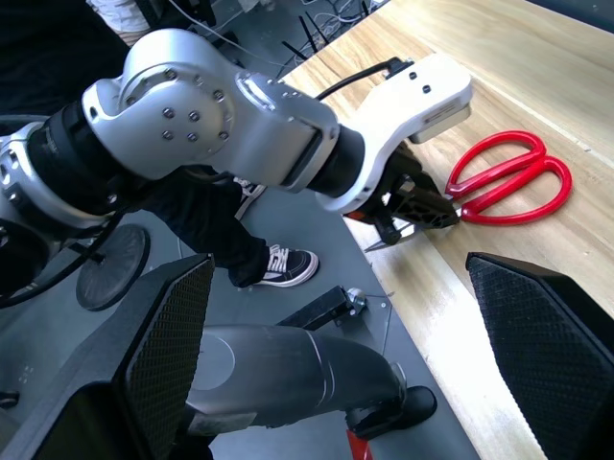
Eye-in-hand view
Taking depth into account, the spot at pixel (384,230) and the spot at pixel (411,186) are 1.4 inches apart.
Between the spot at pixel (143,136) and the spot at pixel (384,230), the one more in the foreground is the spot at pixel (143,136).
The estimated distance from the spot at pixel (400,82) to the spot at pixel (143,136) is 6.1 inches.
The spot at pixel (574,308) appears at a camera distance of 2.6 inches.
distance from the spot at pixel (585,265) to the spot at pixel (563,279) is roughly 8.9 inches
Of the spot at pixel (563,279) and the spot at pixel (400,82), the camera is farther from the spot at pixel (400,82).
